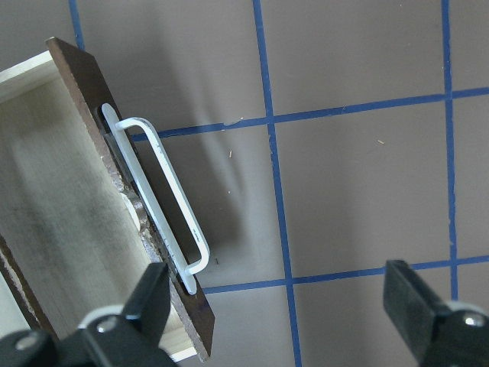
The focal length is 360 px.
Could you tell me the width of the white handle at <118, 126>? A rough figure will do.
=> 4 cm
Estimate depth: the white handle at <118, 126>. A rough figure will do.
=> 33 cm
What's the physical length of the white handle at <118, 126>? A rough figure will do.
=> 16 cm
